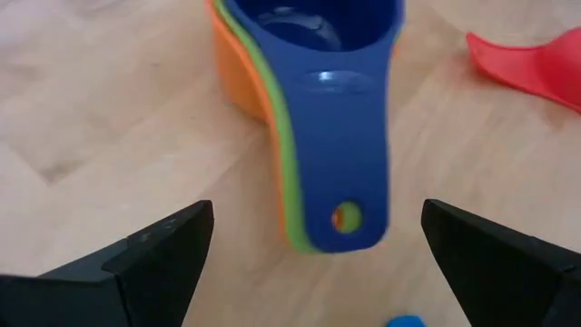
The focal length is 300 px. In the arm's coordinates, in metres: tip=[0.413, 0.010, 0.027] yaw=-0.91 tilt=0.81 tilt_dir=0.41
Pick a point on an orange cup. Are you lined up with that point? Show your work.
Orange cup: pixel (234, 86)
Going straight down, the gripper lands at: (320, 217)
Offset right in the picture ~ -0.036 m
Offset up in the picture ~ 0.068 m
Picture right, in the arm's axes = (cos(yaw), sin(yaw)) = (cos(-0.91), sin(-0.91)) = (0.614, -0.790)
Picture up, in the arm's axes = (-sin(yaw), cos(yaw)) = (0.790, 0.614)
Move = offset right * picture right + offset up * picture up = -0.036 * (0.614, -0.790) + 0.068 * (0.790, 0.614) = (0.032, 0.070) m
Goal = tip + move = (0.413, 0.010) + (0.032, 0.070) = (0.445, 0.080) m
Distance to move = sqrt(0.032**2 + 0.070**2) = 0.077 m
Lined up (within 0.02 m)? 0.077 >= 0.02, so no
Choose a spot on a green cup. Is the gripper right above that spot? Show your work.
Green cup: pixel (290, 173)
Going straight down, the gripper lands at: (320, 217)
Offset right in the picture ~ -0.017 m
Offset up in the picture ~ 0.008 m
Picture right, in the arm's axes = (cos(yaw), sin(yaw)) = (cos(-0.91), sin(-0.91)) = (0.614, -0.790)
Picture up, in the arm's axes = (-sin(yaw), cos(yaw)) = (0.790, 0.614)
Move = offset right * picture right + offset up * picture up = -0.017 * (0.614, -0.790) + 0.008 * (0.790, 0.614) = (-0.004, 0.018) m
Goal = tip + move = (0.413, 0.010) + (-0.004, 0.018) = (0.409, 0.028) m
Distance to move = sqrt((-0.004)**2 + 0.018**2) = 0.018 m
Lined up (within 0.02 m)? 0.018 < 0.02, so yes
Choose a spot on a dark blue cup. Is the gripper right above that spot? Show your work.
Dark blue cup: pixel (312, 54)
Going straight down, the gripper lands at: (320, 217)
Offset right in the picture ~ -0.011 m
Offset up in the picture ~ 0.048 m
Picture right, in the arm's axes = (cos(yaw), sin(yaw)) = (cos(-0.91), sin(-0.91)) = (0.614, -0.790)
Picture up, in the arm's axes = (-sin(yaw), cos(yaw)) = (0.790, 0.614)
Move = offset right * picture right + offset up * picture up = -0.011 * (0.614, -0.790) + 0.048 * (0.790, 0.614) = (0.031, 0.038) m
Goal = tip + move = (0.413, 0.010) + (0.031, 0.038) = (0.444, 0.048) m
Distance to move = sqrt(0.031**2 + 0.038**2) = 0.049 m
Lined up (within 0.02 m)? 0.049 >= 0.02, so no
